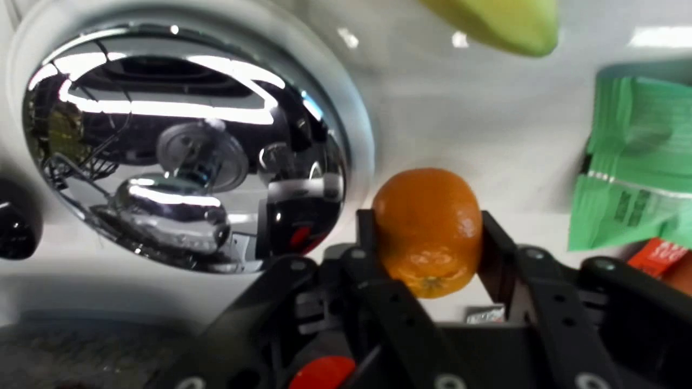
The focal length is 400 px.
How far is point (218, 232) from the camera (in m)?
0.171
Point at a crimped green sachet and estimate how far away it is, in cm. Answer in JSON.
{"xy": [638, 156], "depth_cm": 16.3}
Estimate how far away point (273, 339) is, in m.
0.096
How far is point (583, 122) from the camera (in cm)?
17.3
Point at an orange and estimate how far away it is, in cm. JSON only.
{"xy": [426, 237], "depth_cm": 14.0}
